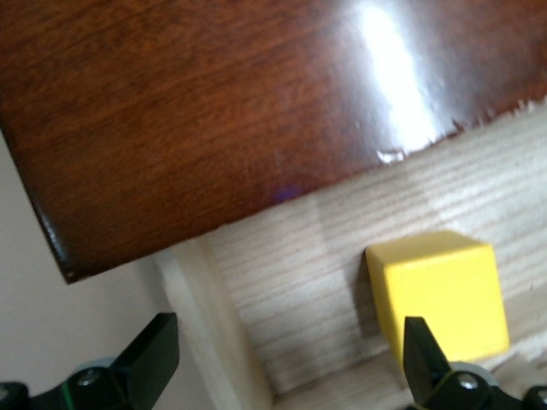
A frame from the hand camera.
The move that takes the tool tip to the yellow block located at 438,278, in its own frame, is 6.3 centimetres right, 1.8 centimetres up and 0.7 centimetres forward.
